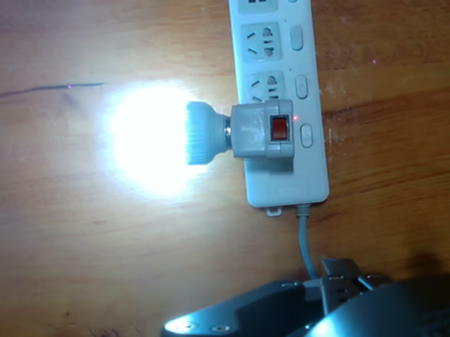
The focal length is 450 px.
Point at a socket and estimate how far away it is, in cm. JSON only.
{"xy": [261, 37], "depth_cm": 38.1}
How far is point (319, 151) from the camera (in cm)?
37.5
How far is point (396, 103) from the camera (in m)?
0.41
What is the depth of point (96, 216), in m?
0.41
